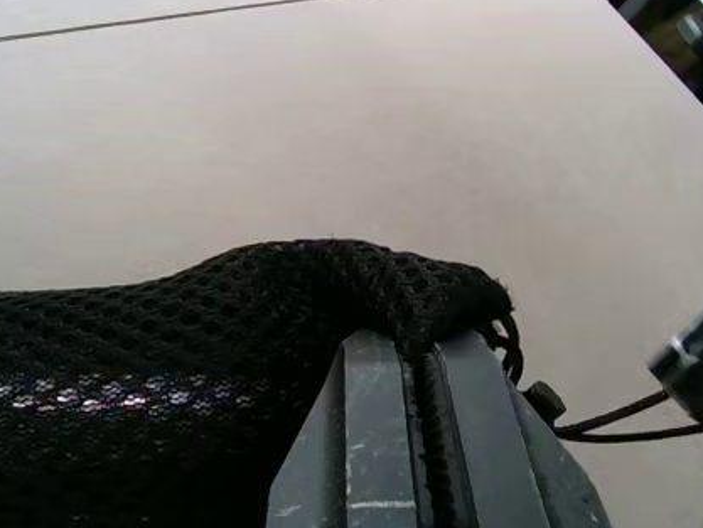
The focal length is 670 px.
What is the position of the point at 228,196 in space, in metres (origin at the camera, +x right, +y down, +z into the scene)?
(-0.041, -0.023, 0.224)

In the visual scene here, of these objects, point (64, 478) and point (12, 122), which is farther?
point (12, 122)

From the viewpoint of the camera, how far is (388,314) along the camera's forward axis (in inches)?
3.27

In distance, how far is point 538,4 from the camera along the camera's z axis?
1.662 feet

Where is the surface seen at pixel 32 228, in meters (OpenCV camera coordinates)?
(-0.086, -0.010, 0.178)

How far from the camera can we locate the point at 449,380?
0.231ft

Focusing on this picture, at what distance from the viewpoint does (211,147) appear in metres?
0.233

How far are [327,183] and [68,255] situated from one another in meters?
0.106

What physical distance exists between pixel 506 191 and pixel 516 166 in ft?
0.091

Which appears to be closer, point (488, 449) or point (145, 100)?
point (488, 449)

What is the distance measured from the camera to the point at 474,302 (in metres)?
0.084

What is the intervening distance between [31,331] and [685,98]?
24.48 inches

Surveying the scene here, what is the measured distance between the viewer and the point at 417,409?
7.1cm

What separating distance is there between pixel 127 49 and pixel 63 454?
0.185m

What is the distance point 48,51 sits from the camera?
0.215 metres

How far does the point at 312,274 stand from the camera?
0.318ft

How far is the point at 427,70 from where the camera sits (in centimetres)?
34.9

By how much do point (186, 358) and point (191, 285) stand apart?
0.012 m

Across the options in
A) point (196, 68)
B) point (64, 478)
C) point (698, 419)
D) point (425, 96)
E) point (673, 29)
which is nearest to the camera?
point (64, 478)

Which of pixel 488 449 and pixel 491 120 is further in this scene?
pixel 491 120

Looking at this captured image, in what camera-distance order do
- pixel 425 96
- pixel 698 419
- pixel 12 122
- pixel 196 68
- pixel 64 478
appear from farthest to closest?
1. pixel 425 96
2. pixel 196 68
3. pixel 12 122
4. pixel 698 419
5. pixel 64 478

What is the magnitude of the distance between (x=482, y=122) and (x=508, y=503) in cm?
31.3

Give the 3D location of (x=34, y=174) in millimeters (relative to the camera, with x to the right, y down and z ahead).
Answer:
(-90, -25, 188)
